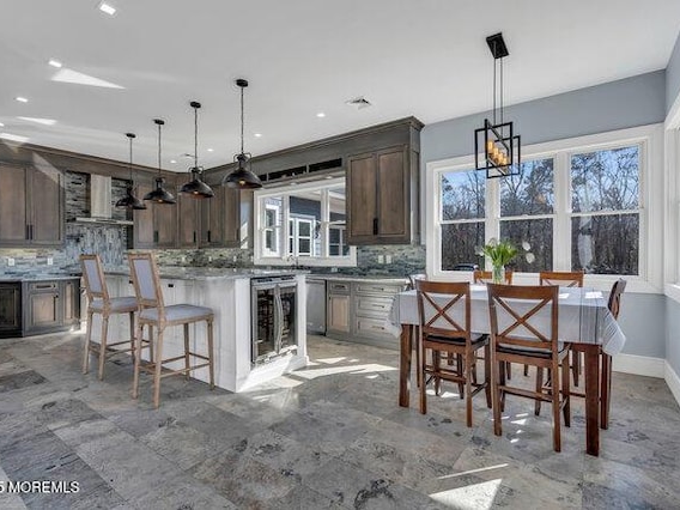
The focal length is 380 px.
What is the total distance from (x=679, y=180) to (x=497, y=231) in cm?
170

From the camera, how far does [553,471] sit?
2.12 m

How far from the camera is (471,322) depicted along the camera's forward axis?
8.70 feet

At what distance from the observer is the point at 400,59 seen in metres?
3.38

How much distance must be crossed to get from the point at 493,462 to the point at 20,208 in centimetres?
686

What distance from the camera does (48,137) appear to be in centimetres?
541

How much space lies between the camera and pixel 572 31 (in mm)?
2974

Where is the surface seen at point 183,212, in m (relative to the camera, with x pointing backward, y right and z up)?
(-7.82, -3.19, 0.87)

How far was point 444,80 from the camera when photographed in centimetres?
380

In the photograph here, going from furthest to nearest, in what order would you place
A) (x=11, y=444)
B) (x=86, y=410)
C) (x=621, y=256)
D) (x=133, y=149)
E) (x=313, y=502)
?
(x=133, y=149) > (x=621, y=256) > (x=86, y=410) > (x=11, y=444) > (x=313, y=502)

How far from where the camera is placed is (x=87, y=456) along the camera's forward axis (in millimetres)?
2271

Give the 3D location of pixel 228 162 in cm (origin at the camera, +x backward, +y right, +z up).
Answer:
(-722, -211, 175)

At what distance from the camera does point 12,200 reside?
5591 mm

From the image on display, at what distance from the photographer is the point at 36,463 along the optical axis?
7.19 ft

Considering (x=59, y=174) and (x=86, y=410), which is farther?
(x=59, y=174)

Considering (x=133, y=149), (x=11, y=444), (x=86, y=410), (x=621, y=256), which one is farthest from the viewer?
(x=133, y=149)

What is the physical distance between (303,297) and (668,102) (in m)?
3.85

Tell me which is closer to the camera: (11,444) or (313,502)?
(313,502)

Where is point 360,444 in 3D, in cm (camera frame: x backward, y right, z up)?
(-241, 13, -119)

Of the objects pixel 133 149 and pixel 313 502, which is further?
pixel 133 149

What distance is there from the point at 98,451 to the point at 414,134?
15.0 ft

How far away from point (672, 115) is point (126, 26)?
14.6ft

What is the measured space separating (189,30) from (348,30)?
1.21m
